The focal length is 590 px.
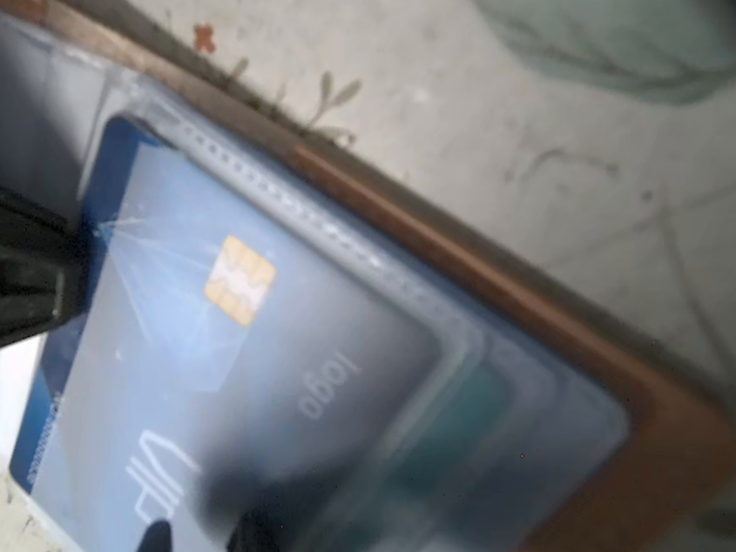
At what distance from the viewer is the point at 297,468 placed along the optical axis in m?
0.091

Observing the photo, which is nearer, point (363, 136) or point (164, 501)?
point (363, 136)

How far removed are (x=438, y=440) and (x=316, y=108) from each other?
4.4 cm

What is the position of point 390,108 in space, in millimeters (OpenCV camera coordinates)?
(2, -20, 75)

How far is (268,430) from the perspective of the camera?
90mm

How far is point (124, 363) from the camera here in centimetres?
9.4

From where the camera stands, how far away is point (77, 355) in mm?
97

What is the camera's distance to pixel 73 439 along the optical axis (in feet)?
0.340

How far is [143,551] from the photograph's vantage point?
0.084 meters

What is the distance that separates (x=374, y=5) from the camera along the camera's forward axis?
7.1 centimetres

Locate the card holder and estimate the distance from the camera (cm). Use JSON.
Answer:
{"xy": [678, 435], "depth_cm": 7.8}

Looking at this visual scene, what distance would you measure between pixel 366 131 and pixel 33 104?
55 millimetres

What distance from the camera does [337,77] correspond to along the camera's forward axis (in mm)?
75

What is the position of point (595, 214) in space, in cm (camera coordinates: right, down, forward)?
(2.4, -0.7, 7.3)
